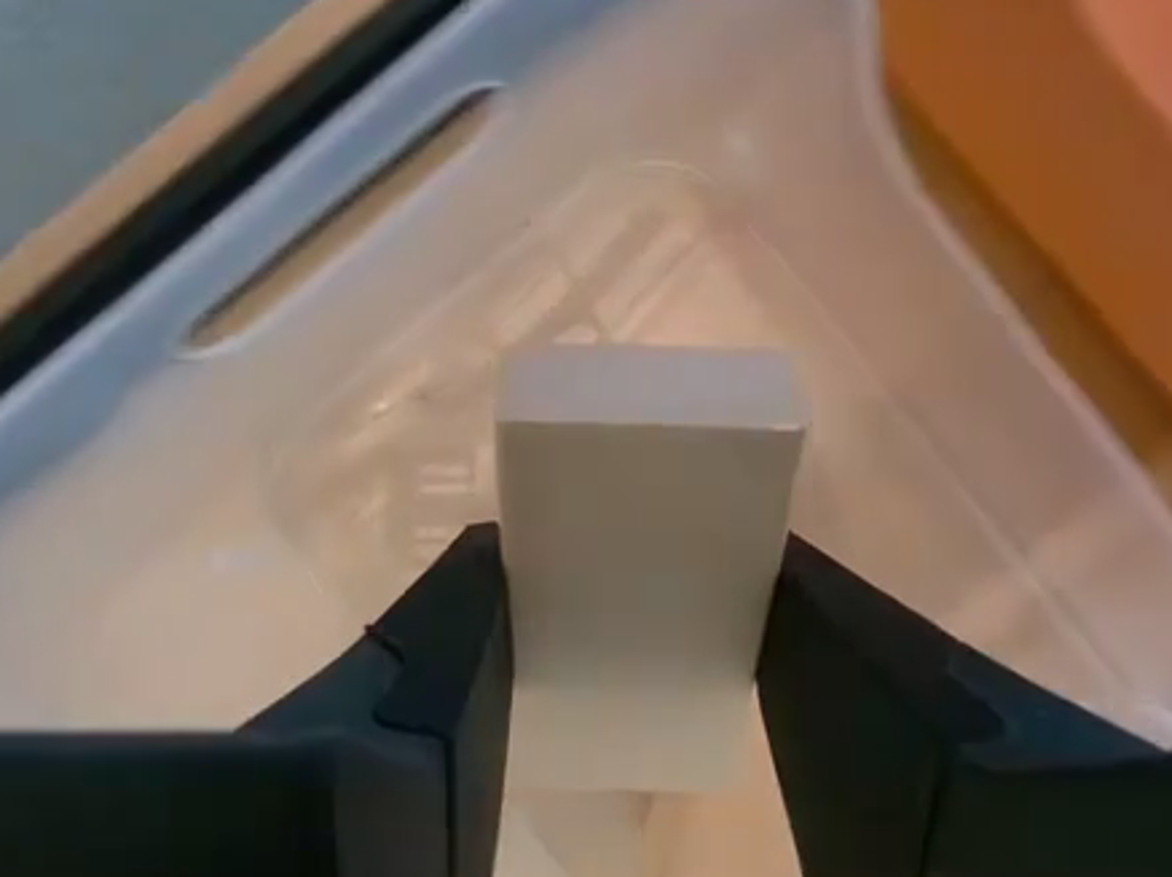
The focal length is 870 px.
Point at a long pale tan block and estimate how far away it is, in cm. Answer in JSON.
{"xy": [647, 433], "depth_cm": 8.2}
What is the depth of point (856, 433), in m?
0.18
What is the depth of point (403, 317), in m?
0.18
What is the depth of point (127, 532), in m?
0.18
